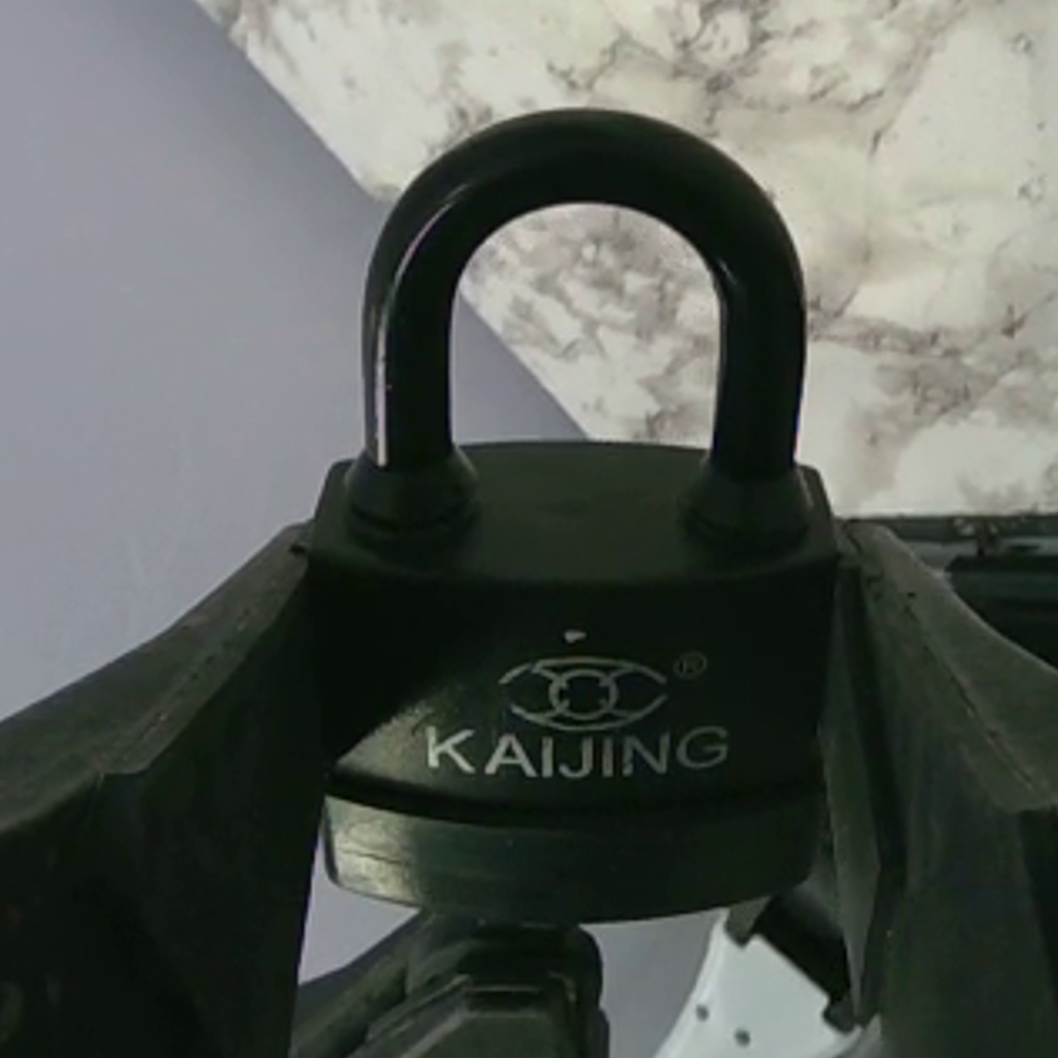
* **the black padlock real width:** 5.4 cm
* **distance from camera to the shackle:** 11.8 cm
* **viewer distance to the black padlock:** 12.8 cm
